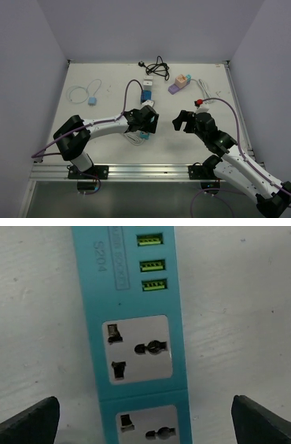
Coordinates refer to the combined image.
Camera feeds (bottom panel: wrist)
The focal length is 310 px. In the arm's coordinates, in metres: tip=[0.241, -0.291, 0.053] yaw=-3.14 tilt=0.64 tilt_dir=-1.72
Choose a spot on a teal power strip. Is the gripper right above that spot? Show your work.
Teal power strip: pixel (134, 332)
Where the gripper would land: (144, 391)
Offset right in the image ≈ -0.004 m
Offset up in the image ≈ 0.031 m
Image right, in the arm's axes = (cos(yaw), sin(yaw)) = (cos(-3.14), sin(-3.14)) = (-1.000, -0.002)
Image up, in the arm's axes = (-sin(yaw), cos(yaw)) = (0.002, -1.000)
Move = offset right · image right + offset up · image up = -0.004 · (-1.000, -0.002) + 0.031 · (0.002, -1.000) = (0.004, -0.031) m
Goal = tip + move = (0.241, -0.291) + (0.004, -0.031) = (0.245, -0.322) m
Length of the move = √(0.004² + (-0.031)²) = 0.031 m
Lined up (within 0.02 m)? 0.031 ≥ 0.02, so no
